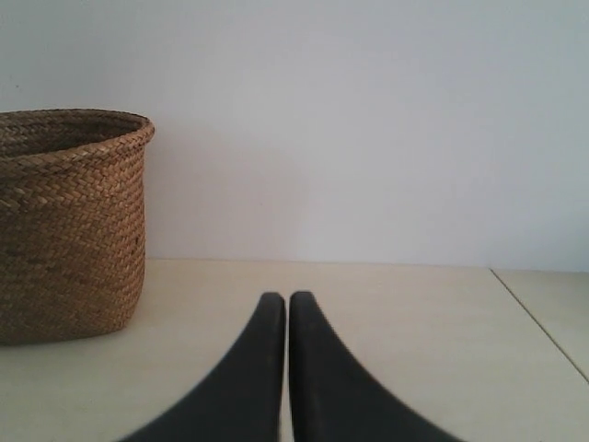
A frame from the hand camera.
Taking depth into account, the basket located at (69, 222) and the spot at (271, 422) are forty-seven centimetres apart.
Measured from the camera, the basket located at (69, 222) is forty-eight centimetres away.
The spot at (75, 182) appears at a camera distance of forty-six centimetres.
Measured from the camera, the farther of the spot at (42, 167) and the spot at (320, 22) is the spot at (320, 22).
